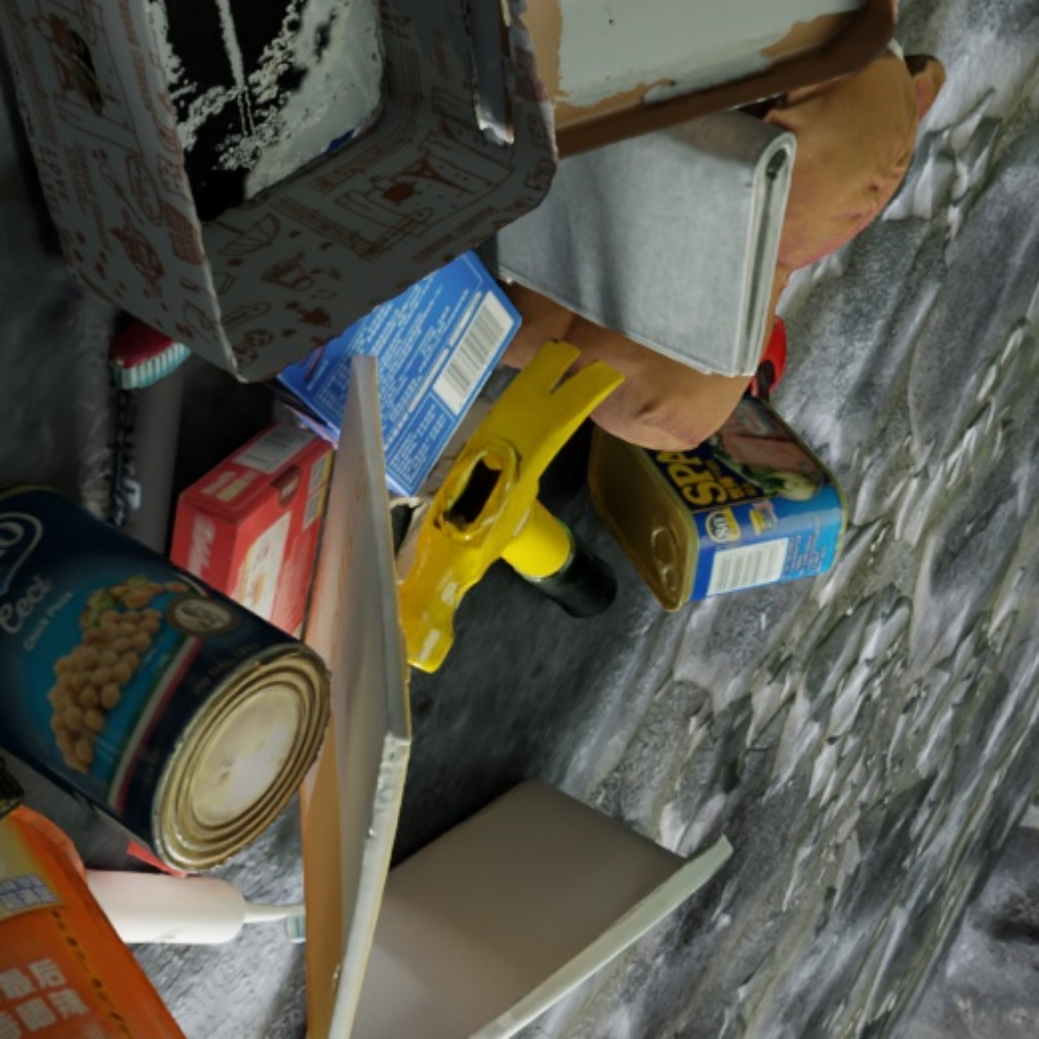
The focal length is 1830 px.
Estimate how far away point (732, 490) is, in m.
0.82
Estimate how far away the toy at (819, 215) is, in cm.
74.2
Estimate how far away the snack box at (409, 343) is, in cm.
64.6
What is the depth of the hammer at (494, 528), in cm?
76.1
